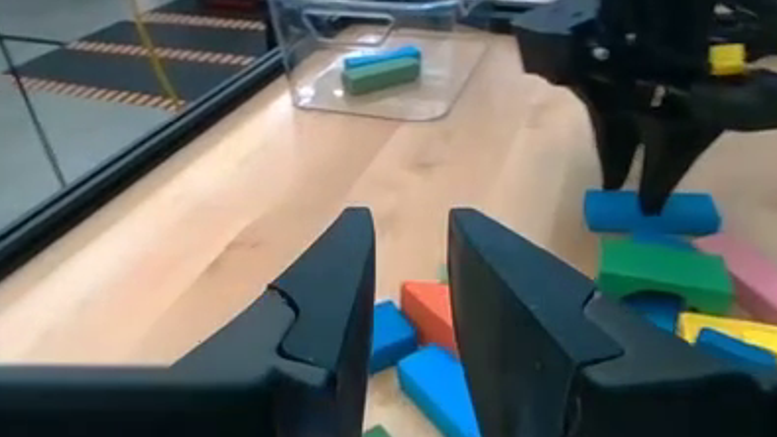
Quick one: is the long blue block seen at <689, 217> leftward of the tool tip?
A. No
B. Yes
A
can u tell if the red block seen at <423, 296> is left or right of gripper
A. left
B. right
B
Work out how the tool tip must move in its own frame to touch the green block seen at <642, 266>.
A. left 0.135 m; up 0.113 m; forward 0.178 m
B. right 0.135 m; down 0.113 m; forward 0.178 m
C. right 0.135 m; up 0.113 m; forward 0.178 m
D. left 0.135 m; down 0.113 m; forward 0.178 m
B
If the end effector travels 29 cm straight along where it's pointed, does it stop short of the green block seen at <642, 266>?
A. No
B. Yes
A
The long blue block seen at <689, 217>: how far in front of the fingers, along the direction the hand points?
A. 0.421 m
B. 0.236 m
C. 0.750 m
B
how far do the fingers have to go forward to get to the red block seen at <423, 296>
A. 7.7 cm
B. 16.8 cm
B
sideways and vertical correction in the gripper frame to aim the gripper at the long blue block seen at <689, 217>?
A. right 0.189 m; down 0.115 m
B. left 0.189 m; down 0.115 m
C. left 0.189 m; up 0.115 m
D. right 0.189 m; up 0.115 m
A
